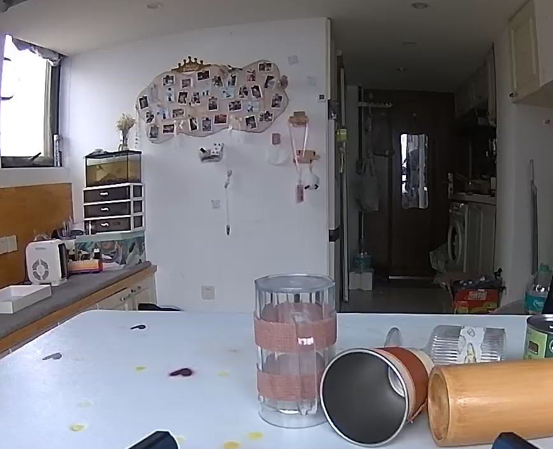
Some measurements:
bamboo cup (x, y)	[504, 401]
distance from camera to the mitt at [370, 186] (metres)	Not in the image
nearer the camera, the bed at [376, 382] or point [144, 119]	Not in this picture
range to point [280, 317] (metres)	0.4
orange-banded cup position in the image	[375, 394]
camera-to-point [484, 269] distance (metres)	3.1
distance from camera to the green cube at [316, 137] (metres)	Green cube not visible
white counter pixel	[19, 371]
